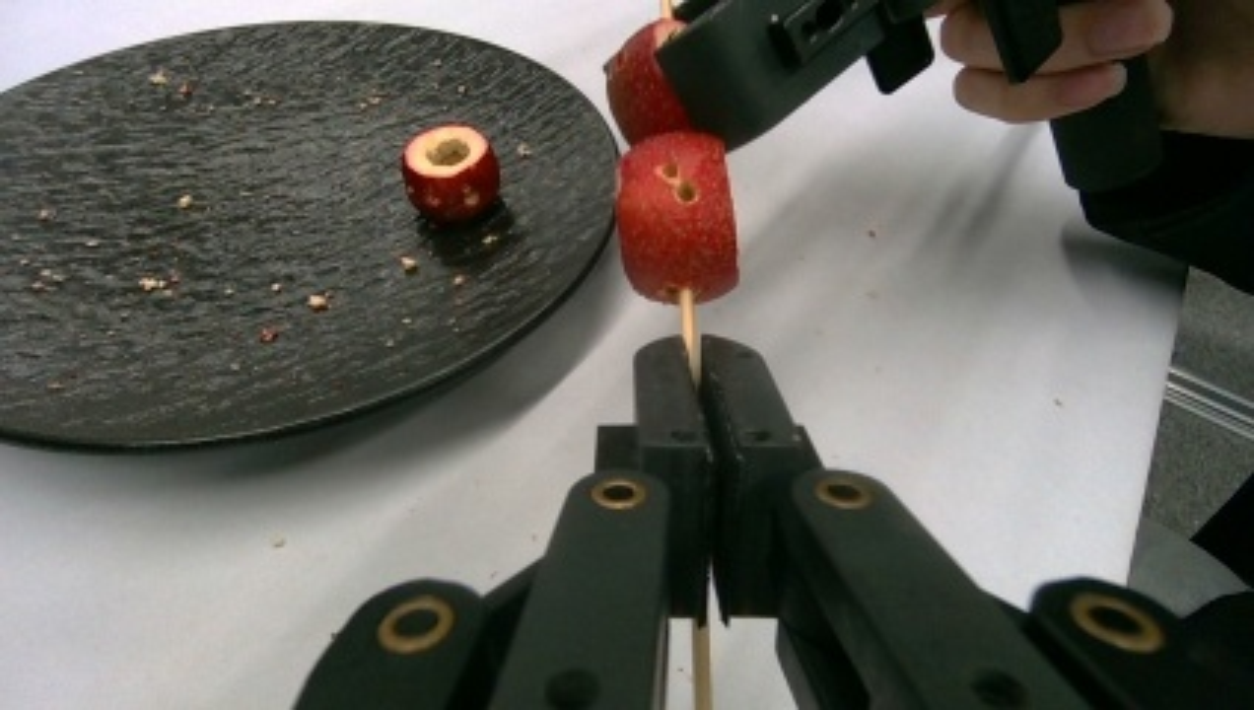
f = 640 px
### I'm curious how wide the cored red fruit located at (672, 202) is.
A) 3.5 cm
B) 1.7 cm
B)

### The cored red fruit located at (672, 202) or the black plate, farther from camera?
A) the cored red fruit
B) the black plate
B)

### Please compute the straight-line distance between the black plate located at (258, 119) and the cored red fruit located at (672, 202).
A) 10.8 cm
B) 21.1 cm
B)

